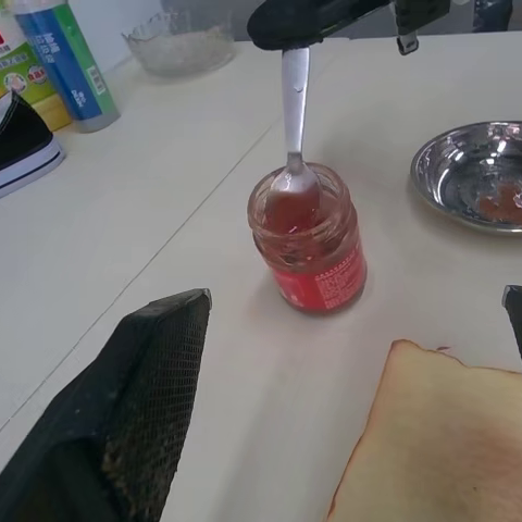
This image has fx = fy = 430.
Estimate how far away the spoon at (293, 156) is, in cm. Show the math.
Real span ≈ 9.2 cm
Opposite edges: (293, 49), (293, 232)
Span in the image = 232 − 49 = 183 px
Depth = focal length × real span ÷ span in the image = 430 × 9.2 ÷ 183 = 21.6 cm
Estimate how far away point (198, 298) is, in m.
0.094
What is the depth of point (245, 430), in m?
0.216
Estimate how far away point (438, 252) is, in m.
0.287
